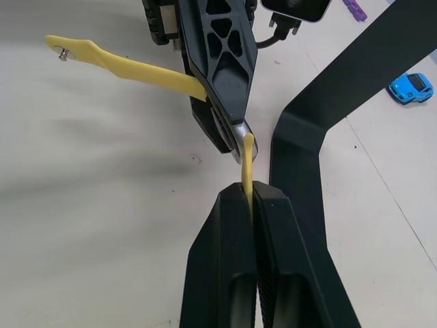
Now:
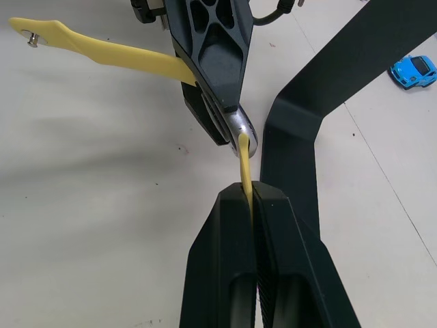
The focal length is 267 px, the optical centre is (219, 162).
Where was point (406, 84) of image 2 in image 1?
[404, 99]
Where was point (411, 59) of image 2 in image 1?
[407, 76]
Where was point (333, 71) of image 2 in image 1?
[336, 87]
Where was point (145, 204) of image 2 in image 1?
[163, 210]
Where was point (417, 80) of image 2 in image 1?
[414, 96]
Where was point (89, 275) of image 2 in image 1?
[112, 275]
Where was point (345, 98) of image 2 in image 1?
[347, 112]
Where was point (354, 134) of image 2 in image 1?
[355, 147]
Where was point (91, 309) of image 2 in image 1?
[113, 308]
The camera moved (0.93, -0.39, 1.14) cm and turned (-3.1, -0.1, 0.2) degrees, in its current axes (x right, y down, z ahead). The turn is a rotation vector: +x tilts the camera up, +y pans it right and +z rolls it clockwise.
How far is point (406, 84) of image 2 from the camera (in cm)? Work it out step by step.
Match in image 1: (404, 99)
Lens distortion: small
Without the rotation = (404, 99) rotated by (3.1, 0.1, -0.2) degrees = (407, 83)
Shift in x = 407 - 406 = 1 px, too small to triangulate
Depth ≈ 37.1 cm
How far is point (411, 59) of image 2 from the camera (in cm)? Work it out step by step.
Match in image 1: (407, 76)
Lens distortion: small
Without the rotation = (407, 76) rotated by (3.1, 0.1, -0.2) degrees = (411, 59)
Shift in x = 411 - 411 = 0 px, too small to triangulate
Depth ≈ 37.7 cm
